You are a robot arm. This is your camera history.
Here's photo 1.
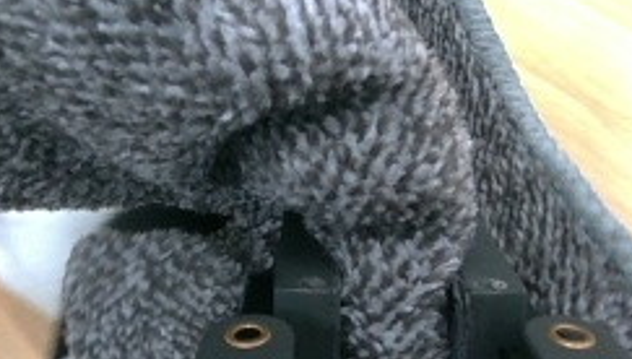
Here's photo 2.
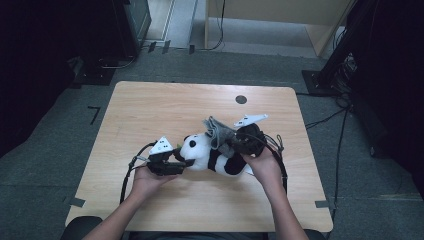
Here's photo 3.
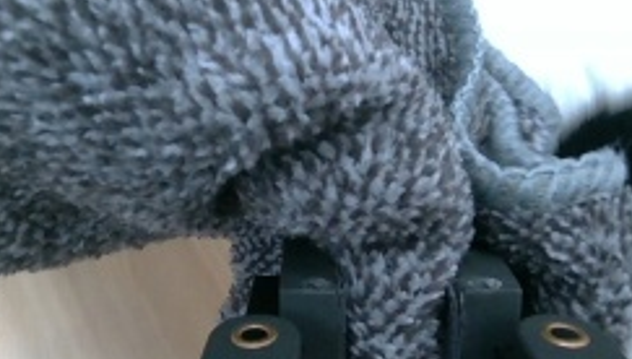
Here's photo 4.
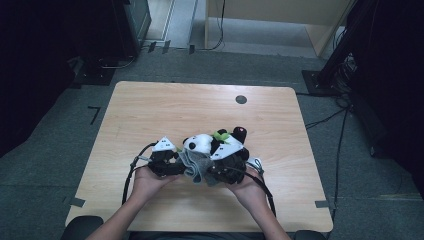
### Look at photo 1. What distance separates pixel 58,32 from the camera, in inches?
2.9

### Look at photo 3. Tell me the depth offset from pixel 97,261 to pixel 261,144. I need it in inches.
-4.8

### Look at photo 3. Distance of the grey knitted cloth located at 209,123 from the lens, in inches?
2.9

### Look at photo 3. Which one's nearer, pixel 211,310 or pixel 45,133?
pixel 45,133

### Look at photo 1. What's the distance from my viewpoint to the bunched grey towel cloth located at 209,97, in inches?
3.0

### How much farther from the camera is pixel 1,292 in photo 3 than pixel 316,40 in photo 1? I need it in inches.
4.8

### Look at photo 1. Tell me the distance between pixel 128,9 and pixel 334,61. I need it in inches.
1.0

